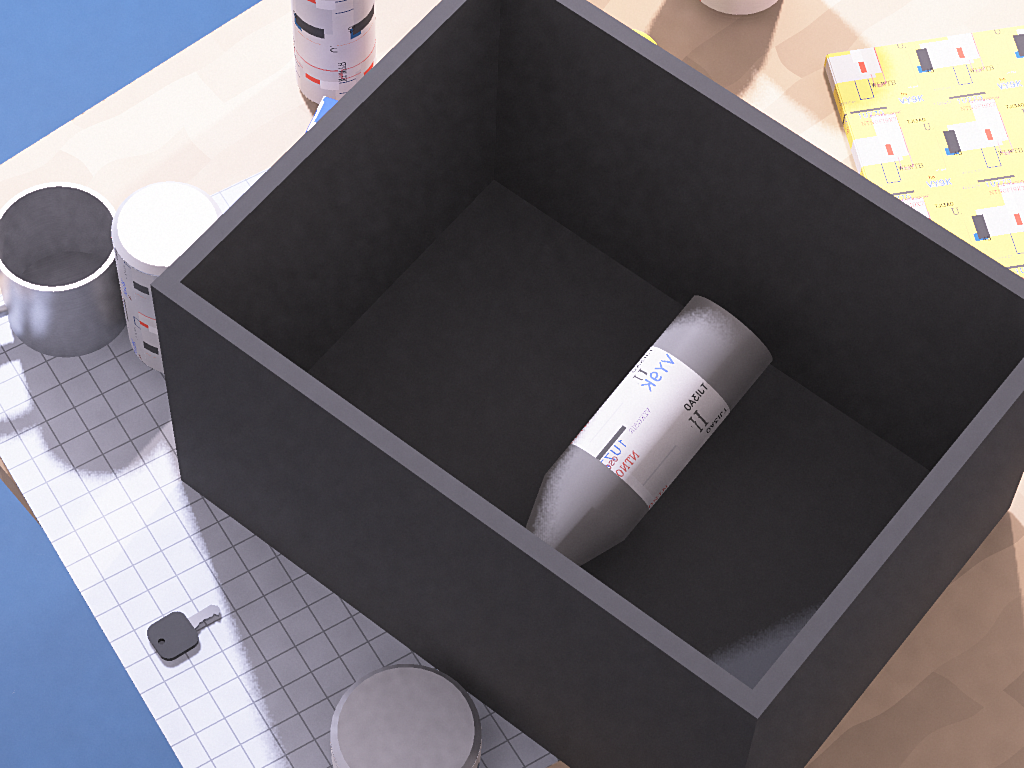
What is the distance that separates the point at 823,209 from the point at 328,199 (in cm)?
28.1

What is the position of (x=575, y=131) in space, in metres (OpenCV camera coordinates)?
(0.038, -0.152, 1.695)

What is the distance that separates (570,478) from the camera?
1617mm

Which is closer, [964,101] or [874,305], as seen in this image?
[874,305]

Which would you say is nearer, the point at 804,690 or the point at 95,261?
the point at 804,690

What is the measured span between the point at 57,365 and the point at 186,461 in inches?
4.90

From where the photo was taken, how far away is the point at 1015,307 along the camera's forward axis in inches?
59.95

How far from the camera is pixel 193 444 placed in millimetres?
1633

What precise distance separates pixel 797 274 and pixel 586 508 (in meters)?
0.187

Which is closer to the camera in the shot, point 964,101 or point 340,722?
point 340,722

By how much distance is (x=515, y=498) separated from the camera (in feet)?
5.538

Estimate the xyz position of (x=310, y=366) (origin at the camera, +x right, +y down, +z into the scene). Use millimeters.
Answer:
(-124, -11, 1728)

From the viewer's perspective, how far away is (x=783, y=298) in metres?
1.674

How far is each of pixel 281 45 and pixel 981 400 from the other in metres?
0.542

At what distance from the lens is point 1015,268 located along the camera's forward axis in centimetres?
177.3

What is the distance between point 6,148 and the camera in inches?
102.86

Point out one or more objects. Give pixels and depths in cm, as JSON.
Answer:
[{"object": "bottle", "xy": [647, 431], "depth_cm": 161.8}]

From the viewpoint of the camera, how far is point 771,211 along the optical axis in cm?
161.5
